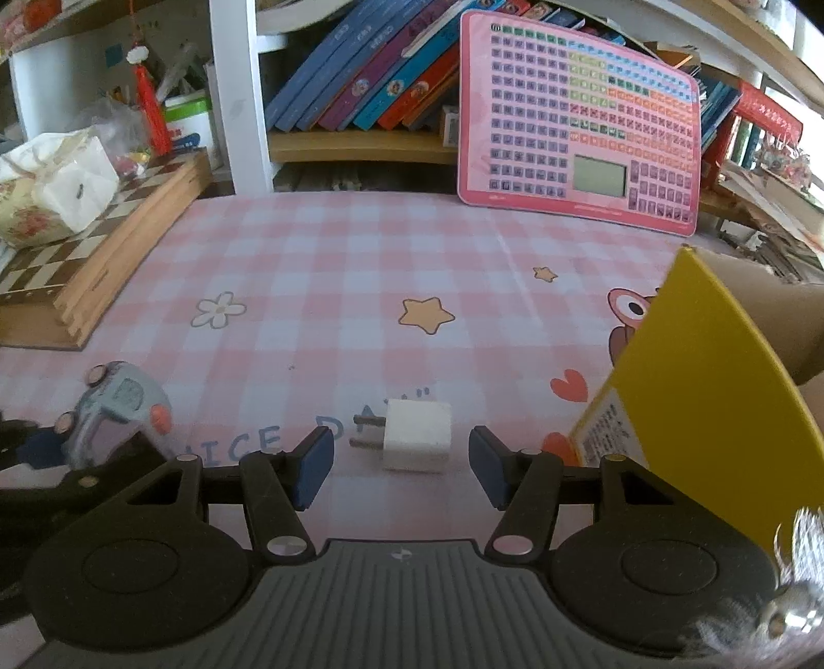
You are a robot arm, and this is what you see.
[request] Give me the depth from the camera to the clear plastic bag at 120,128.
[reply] 308mm.
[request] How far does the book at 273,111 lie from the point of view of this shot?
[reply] 384mm.
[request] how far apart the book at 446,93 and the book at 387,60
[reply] 78mm.
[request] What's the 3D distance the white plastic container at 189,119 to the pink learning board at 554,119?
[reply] 417mm.
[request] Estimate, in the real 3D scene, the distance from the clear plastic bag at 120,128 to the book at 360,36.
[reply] 295mm.
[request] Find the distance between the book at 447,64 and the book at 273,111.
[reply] 211mm.
